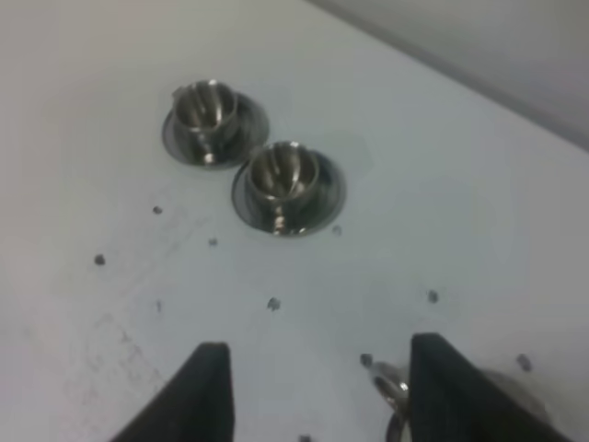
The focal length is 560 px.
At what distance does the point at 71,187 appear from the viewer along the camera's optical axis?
516mm

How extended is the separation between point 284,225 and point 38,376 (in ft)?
0.732

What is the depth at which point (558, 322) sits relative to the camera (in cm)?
42.7

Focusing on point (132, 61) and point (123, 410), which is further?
point (132, 61)

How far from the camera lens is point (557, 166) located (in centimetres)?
49.7

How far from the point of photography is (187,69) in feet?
1.910

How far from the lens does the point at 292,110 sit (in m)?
0.547

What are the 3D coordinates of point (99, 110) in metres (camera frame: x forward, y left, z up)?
(0.562, 0.196, 0.111)

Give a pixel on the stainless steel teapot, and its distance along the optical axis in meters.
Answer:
[395, 388], 0.406 meters

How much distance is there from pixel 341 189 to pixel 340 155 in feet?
0.123

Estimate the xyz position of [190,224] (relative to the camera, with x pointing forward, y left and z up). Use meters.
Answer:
(0.489, 0.093, -0.002)

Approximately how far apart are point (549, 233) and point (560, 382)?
123 millimetres

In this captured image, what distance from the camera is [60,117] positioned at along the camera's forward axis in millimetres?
560

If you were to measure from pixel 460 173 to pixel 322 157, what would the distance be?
124 mm

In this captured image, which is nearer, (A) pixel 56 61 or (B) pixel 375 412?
(B) pixel 375 412

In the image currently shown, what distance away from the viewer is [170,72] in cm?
58.2

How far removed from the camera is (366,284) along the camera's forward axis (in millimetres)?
451
